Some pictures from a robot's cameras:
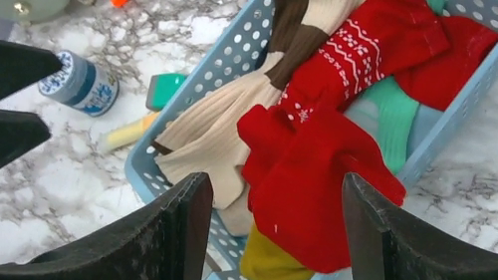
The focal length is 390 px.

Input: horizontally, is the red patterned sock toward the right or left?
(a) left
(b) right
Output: b
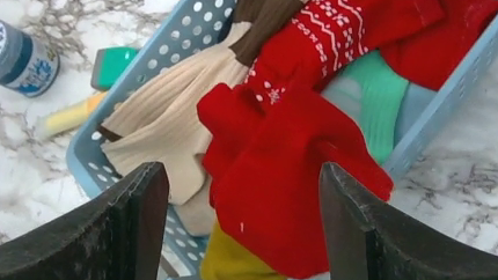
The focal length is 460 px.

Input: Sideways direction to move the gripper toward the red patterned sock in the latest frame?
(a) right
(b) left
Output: a
